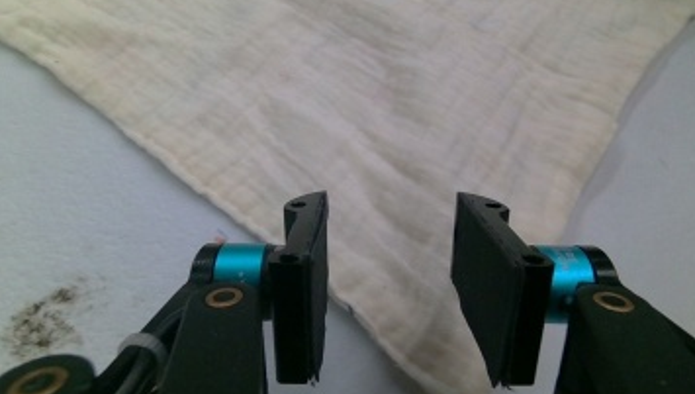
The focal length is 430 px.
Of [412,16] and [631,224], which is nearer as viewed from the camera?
[631,224]

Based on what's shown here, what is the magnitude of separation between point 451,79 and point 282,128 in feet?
0.25

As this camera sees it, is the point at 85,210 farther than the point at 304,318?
Yes

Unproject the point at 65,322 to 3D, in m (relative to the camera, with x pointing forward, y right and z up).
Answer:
(0.127, -0.085, -0.038)

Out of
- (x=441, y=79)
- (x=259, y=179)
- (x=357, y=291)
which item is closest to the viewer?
(x=357, y=291)

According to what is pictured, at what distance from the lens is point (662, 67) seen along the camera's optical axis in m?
0.20

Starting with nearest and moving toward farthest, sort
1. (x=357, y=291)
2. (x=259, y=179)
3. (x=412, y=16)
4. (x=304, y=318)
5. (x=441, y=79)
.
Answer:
1. (x=304, y=318)
2. (x=357, y=291)
3. (x=259, y=179)
4. (x=441, y=79)
5. (x=412, y=16)

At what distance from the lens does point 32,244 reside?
140mm

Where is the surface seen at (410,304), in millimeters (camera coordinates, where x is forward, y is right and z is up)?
(133, 20, -34)

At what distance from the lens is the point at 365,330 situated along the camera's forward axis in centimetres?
12.8

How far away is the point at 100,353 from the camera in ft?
0.40

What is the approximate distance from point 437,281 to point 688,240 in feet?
0.31

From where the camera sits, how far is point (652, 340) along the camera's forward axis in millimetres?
59

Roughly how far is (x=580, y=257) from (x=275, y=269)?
0.06 m

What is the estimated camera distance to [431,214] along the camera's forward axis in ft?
0.49

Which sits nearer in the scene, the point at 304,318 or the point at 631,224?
the point at 304,318

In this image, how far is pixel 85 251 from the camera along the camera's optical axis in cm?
13.9

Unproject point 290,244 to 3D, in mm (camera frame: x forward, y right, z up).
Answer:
(77, -10, -9)

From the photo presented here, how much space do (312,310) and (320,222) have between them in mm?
20

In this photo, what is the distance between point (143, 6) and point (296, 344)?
19.7 centimetres

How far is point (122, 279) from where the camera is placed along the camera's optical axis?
0.441 ft

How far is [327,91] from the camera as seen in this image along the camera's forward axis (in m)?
0.18

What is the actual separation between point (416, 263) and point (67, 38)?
182 mm
